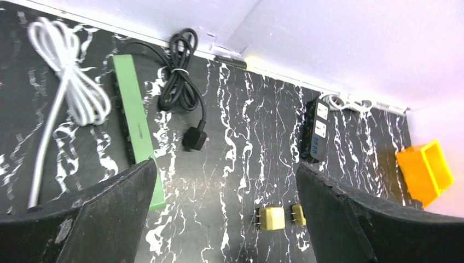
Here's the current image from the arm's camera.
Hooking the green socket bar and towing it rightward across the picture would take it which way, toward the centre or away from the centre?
Toward the centre.
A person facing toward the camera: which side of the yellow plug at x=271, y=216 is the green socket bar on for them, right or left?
Right.
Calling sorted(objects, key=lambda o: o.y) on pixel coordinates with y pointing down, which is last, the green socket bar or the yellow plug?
The yellow plug.
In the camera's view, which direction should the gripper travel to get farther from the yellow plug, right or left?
Left.
